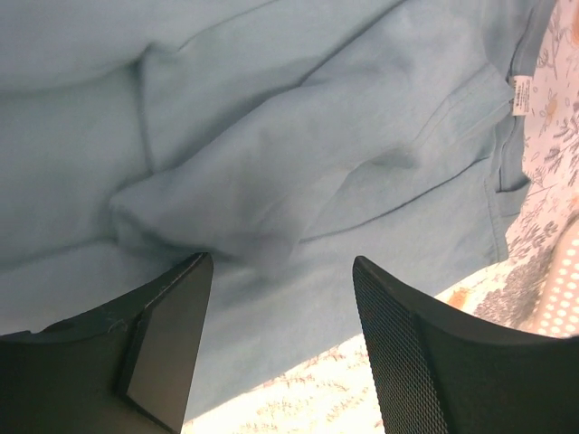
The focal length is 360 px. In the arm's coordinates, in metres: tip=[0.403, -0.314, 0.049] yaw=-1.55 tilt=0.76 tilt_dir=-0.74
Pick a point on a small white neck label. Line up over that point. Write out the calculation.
Small white neck label: at (519, 81)
Going straight down, the gripper lands at: (261, 250)
Error right in the image ≈ 0.209 m
Error up in the image ≈ 0.075 m
Image right, in the arm's axes = (cos(yaw), sin(yaw)) = (cos(-1.55), sin(-1.55)) = (0.021, -1.000)
Image up, in the arm's axes = (-sin(yaw), cos(yaw)) = (1.000, 0.021)
Move = error right × image right + error up × image up = 0.209 × (0.021, -1.000) + 0.075 × (1.000, 0.021) = (0.079, -0.207) m
New position = tip + move = (0.403, -0.314) + (0.079, -0.207) = (0.482, -0.521) m
Distance to move = √(0.079² + (-0.207)²) = 0.222 m
Already lined up (within 0.02 m)? 0.222 ≥ 0.02, so no
